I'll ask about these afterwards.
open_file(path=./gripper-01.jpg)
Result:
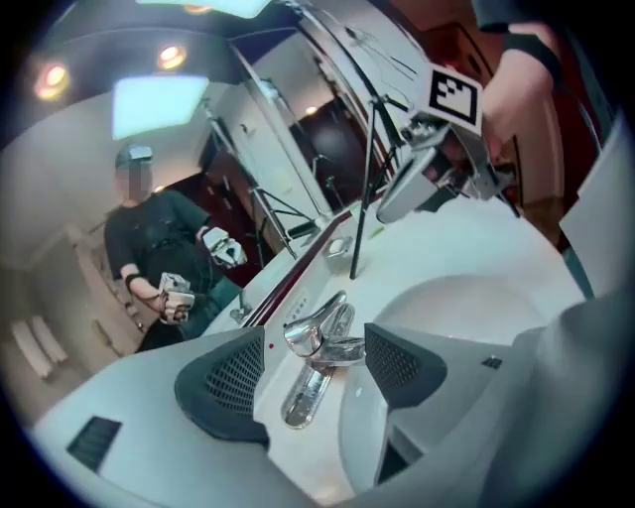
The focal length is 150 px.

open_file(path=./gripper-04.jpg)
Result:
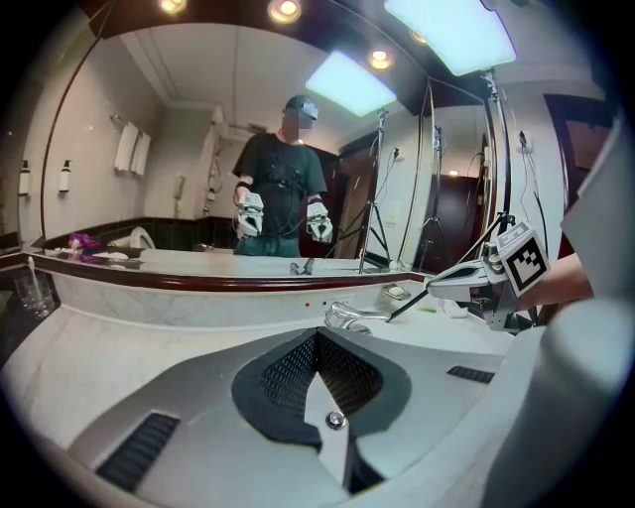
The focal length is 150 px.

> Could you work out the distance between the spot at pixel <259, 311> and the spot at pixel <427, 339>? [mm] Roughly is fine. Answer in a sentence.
The segment joining the spot at pixel <259, 311> and the spot at pixel <427, 339> has a length of 486 mm.
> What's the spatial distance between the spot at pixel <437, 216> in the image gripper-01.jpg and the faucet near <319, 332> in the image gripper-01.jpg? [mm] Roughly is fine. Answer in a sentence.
Taking depth into account, the spot at pixel <437, 216> in the image gripper-01.jpg and the faucet near <319, 332> in the image gripper-01.jpg are 558 mm apart.
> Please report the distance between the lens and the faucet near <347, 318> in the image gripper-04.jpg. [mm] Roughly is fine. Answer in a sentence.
Relative to the camera, the faucet near <347, 318> in the image gripper-04.jpg sits at a depth of 279 mm.
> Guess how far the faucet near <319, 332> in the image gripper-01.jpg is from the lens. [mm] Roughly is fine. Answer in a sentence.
The faucet near <319, 332> in the image gripper-01.jpg is at a depth of 220 mm.
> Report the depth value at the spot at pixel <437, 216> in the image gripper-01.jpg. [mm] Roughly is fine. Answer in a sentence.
The spot at pixel <437, 216> in the image gripper-01.jpg is at a depth of 450 mm.
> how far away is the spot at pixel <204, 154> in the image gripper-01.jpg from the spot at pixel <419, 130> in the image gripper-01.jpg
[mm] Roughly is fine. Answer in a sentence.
The straight-line distance between the spot at pixel <419, 130> in the image gripper-01.jpg and the spot at pixel <204, 154> in the image gripper-01.jpg is 1959 mm.
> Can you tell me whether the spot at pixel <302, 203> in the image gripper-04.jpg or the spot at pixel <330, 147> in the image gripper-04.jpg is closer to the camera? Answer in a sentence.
In the comparison between the spot at pixel <302, 203> in the image gripper-04.jpg and the spot at pixel <330, 147> in the image gripper-04.jpg, the closer to the camera is the spot at pixel <302, 203> in the image gripper-04.jpg.
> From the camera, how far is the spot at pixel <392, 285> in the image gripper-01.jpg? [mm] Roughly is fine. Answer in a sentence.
The distance from the camera to the spot at pixel <392, 285> in the image gripper-01.jpg is 327 mm.
